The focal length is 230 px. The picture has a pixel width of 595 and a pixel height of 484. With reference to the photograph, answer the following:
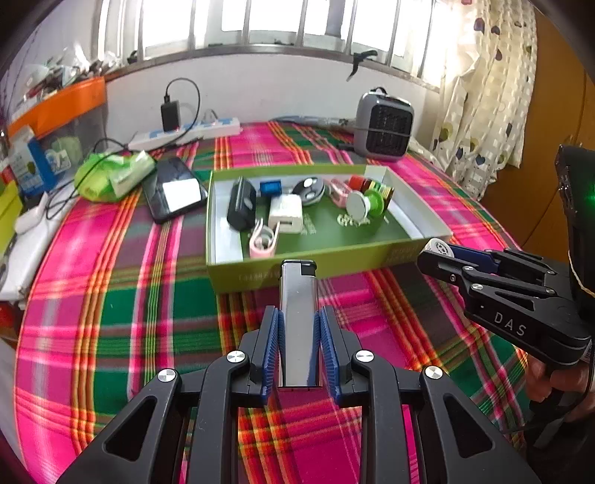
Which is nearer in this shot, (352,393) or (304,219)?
(352,393)

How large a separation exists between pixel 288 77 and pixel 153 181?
434mm

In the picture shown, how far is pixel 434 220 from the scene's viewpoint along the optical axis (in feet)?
0.736

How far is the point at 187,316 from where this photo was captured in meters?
0.154

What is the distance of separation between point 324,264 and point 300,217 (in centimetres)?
5.9

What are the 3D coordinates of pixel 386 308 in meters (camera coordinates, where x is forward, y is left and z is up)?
(0.175, -0.074, -0.045)

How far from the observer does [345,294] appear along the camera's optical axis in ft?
0.597

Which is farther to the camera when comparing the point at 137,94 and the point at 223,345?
the point at 137,94

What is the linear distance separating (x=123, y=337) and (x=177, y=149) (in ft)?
1.226

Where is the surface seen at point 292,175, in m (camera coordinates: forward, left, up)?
(0.267, 0.005, 0.093)

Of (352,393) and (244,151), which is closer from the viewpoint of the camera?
(352,393)

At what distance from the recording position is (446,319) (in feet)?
0.556

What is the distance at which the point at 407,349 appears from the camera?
15.0 cm

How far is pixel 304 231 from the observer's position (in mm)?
227

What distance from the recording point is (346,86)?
49.8 centimetres

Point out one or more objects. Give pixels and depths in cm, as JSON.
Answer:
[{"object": "chrome lighter", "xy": [298, 309], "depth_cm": 11.3}, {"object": "green tray", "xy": [238, 277], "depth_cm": 15.8}]

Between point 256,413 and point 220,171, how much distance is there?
235 millimetres

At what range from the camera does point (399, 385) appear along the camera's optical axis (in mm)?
62
